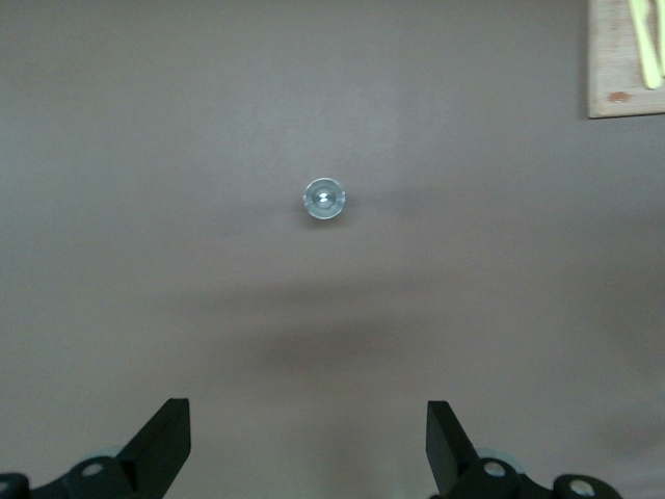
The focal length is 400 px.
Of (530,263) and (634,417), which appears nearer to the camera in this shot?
(530,263)

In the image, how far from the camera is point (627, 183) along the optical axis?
23.67 inches

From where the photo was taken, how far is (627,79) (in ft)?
1.833

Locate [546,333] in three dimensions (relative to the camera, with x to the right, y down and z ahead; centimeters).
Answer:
(33.4, 12.6, 63.7)

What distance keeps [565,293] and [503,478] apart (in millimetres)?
612

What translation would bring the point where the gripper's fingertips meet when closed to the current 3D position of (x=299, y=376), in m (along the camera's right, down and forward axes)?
(-0.046, 0.130, 0.466)

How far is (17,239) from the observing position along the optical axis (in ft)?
1.889

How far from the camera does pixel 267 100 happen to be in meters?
0.560

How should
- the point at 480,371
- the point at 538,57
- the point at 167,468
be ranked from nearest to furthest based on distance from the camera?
1. the point at 167,468
2. the point at 538,57
3. the point at 480,371

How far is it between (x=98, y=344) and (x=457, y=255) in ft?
1.845

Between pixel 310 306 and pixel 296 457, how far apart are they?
0.847ft

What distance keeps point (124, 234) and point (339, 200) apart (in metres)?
0.316

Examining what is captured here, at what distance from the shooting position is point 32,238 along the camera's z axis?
1.892 ft

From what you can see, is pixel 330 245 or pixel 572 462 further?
pixel 572 462

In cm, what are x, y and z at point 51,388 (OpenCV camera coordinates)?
(-43.9, 20.7, 61.5)

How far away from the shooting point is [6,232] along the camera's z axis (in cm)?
57.3

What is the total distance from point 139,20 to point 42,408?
59.1 cm

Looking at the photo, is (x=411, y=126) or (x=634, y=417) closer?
(x=411, y=126)

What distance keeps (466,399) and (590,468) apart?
0.857 feet

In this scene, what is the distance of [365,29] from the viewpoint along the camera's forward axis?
21.63 inches

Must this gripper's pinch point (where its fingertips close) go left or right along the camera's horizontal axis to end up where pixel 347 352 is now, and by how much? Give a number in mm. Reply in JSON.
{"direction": "right", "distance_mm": 28}

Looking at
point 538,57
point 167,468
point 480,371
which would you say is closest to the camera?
point 167,468

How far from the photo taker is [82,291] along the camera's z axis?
593 millimetres

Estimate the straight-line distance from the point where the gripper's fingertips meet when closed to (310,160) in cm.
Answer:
45.6

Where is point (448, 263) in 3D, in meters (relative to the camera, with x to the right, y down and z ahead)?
(0.170, 0.015, 0.611)

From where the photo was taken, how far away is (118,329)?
605 mm

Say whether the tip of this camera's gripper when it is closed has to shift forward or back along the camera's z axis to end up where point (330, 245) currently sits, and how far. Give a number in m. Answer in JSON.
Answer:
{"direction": "forward", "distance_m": 0.434}
